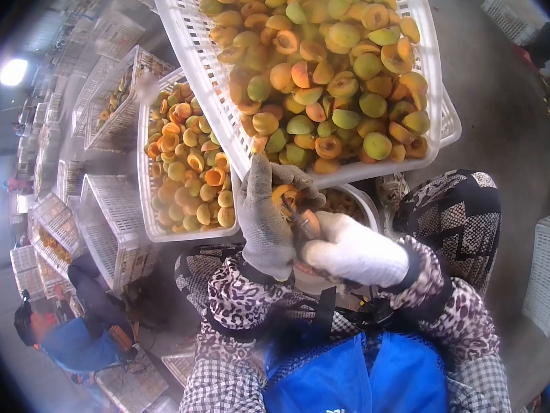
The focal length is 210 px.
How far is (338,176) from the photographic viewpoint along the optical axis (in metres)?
0.344

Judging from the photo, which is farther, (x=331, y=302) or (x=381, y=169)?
(x=331, y=302)

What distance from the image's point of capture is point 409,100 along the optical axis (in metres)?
0.275

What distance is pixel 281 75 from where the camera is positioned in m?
0.300

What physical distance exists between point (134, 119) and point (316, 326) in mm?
1027

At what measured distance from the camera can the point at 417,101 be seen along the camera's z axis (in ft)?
0.814

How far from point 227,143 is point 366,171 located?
23.5 centimetres

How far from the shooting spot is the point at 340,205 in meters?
0.592

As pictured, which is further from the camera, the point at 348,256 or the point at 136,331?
the point at 136,331

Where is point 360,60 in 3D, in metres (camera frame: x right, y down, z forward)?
(0.133, -0.237, 0.259)

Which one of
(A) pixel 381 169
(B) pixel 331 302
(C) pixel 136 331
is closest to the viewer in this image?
(A) pixel 381 169

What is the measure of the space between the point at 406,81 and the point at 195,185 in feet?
1.647

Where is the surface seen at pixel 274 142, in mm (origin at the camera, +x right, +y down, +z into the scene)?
(-1, -118, 376)

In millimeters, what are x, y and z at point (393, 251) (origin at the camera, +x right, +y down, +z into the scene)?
(122, 46, 189)

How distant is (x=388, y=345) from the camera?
16.8 cm

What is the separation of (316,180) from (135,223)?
0.832 metres

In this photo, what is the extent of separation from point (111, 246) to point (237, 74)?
45.42 inches

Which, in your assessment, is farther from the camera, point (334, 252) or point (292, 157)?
point (292, 157)

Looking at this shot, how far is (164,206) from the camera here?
56.4 centimetres

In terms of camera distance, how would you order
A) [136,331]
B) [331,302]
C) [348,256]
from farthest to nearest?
[136,331], [331,302], [348,256]

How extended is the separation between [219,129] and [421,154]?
1.138ft

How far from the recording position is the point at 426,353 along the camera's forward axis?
0.481 ft

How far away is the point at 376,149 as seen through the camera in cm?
30.0
